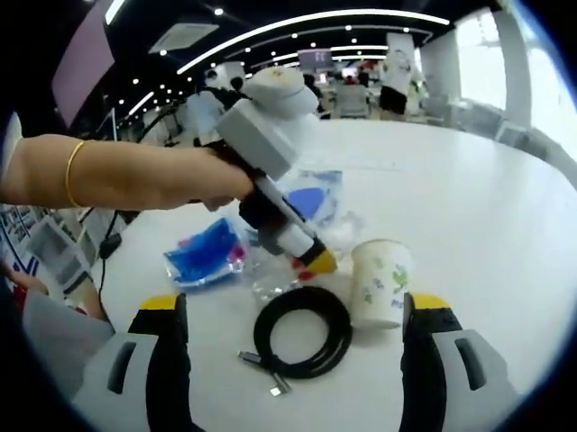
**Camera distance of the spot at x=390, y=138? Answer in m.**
0.600 metres

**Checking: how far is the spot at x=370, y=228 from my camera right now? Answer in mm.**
280 millimetres

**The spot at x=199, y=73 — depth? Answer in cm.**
373.0 centimetres

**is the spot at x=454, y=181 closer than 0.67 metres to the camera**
yes

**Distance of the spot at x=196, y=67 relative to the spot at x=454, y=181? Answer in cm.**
589.8 centimetres

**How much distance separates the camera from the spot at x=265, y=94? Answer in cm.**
10.7 centimetres

